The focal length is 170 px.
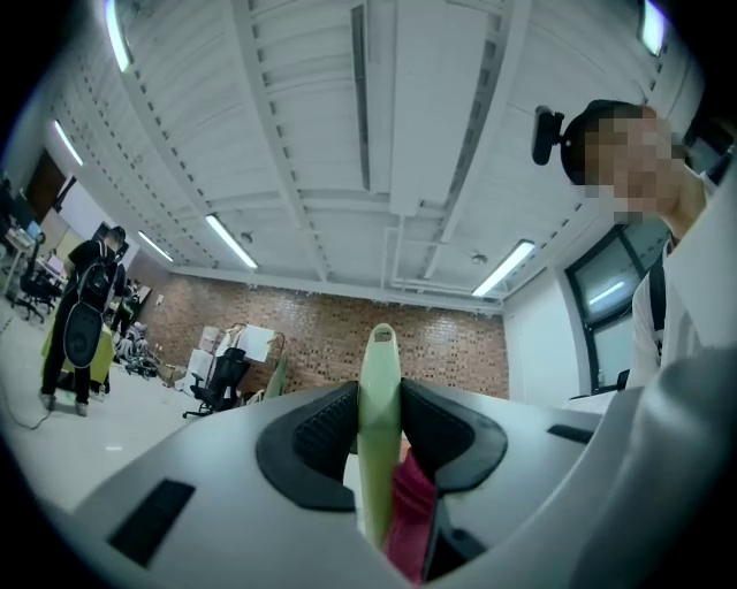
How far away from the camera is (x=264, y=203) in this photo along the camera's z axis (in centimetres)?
194.4

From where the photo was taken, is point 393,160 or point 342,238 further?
point 342,238

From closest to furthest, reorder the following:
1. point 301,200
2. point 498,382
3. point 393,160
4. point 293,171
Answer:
1. point 393,160
2. point 293,171
3. point 301,200
4. point 498,382

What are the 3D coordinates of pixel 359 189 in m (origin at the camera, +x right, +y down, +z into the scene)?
(-0.170, -1.145, 1.708)

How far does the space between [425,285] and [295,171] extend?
238.4 cm

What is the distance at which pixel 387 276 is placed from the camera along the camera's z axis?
118.97 inches

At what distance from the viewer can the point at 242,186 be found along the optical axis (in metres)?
1.705

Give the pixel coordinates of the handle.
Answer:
(379, 425)

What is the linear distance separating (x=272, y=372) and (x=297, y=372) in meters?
0.464

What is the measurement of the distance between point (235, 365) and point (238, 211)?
7.211ft

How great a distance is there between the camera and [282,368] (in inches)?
86.64

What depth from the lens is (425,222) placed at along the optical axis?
200.1 centimetres

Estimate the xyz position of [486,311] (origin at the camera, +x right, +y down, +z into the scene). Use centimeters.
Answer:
(207.9, 30.7, 294.3)

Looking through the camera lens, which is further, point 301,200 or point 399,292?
point 399,292

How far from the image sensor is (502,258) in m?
2.252

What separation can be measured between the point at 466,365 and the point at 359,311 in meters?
2.027

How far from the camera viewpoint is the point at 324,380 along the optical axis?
2.466m

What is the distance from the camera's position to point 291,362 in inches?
101.03
